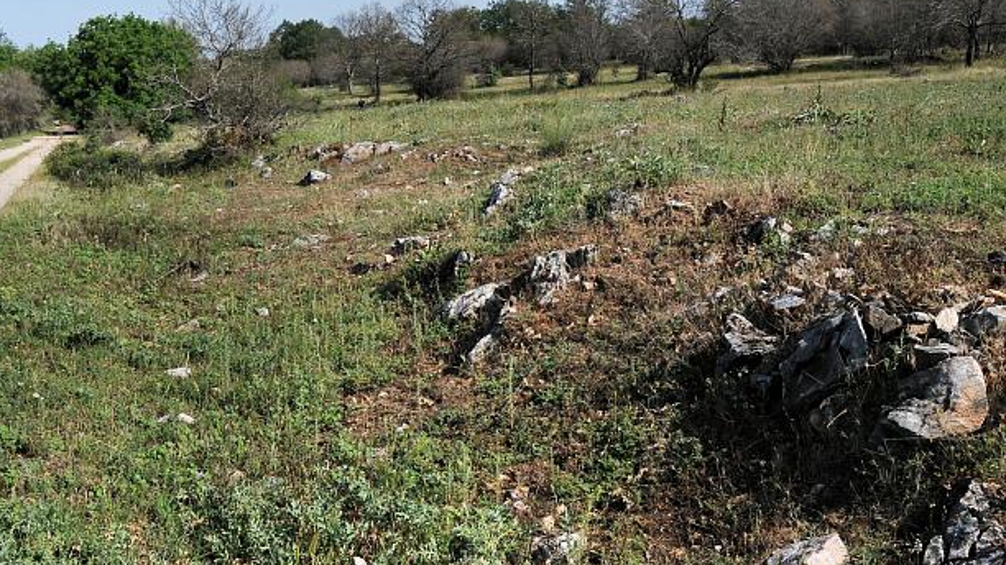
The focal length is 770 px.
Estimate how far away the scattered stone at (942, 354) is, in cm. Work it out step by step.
Edges: (912, 359), (965, 349)
True size ~ 37.1 cm
Size in the image = sqrt((965 - 912)**2 + (359 - 349)**2) = 54 px
Distance = focal length * true size / size in the image = 770 * 37.1 / 54 = 529.0 cm
